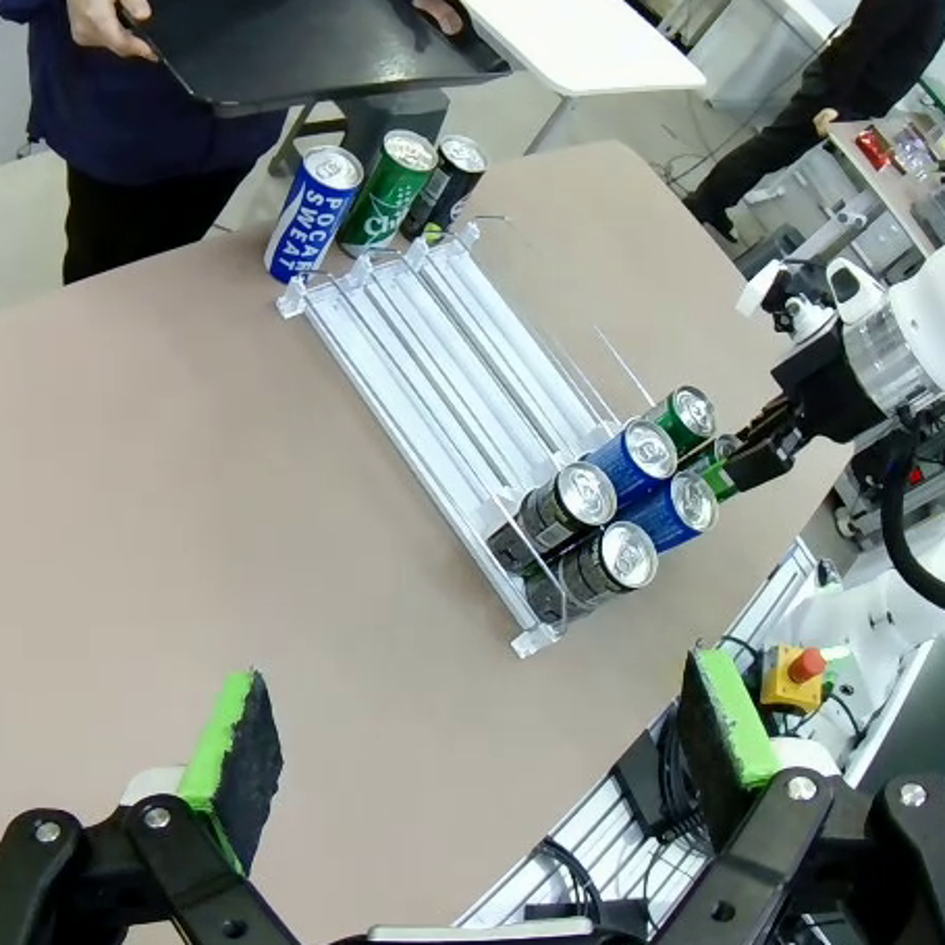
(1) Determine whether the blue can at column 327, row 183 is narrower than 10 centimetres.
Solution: yes
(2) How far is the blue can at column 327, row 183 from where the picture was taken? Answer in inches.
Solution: The blue can at column 327, row 183 is at a depth of 22.7 inches.
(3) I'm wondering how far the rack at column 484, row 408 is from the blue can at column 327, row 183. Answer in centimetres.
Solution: The real-world distance between the blue can at column 327, row 183 and the rack at column 484, row 408 is approximately 25.2 centimetres.
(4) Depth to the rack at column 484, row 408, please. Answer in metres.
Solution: From where the picture was taken, the rack at column 484, row 408 is about 0.699 metres away.
